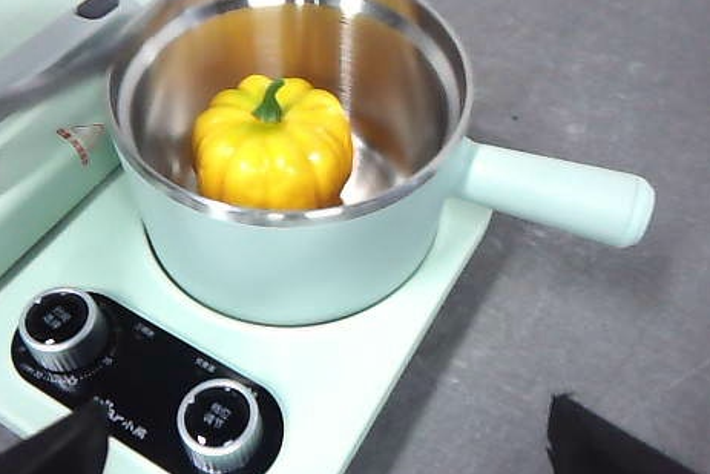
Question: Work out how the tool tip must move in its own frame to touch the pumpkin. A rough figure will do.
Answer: left 3cm, then up 0cm, then forward 22cm

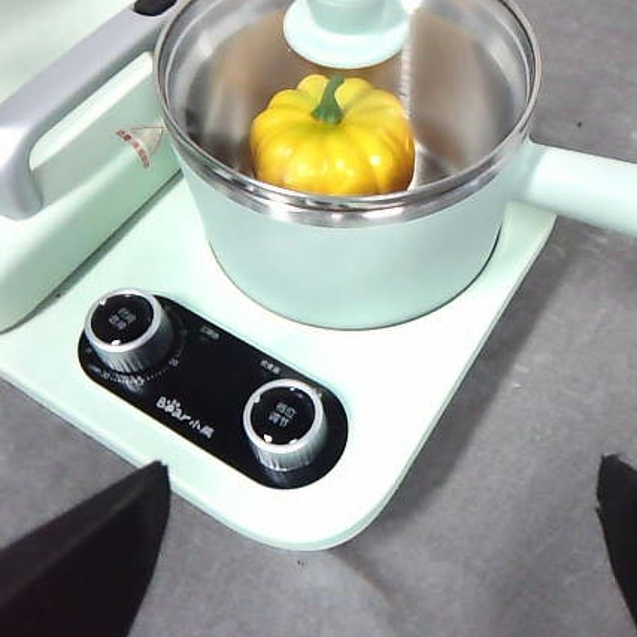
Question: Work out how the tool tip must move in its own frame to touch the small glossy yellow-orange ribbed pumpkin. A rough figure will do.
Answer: left 2cm, then up 4cm, then forward 22cm

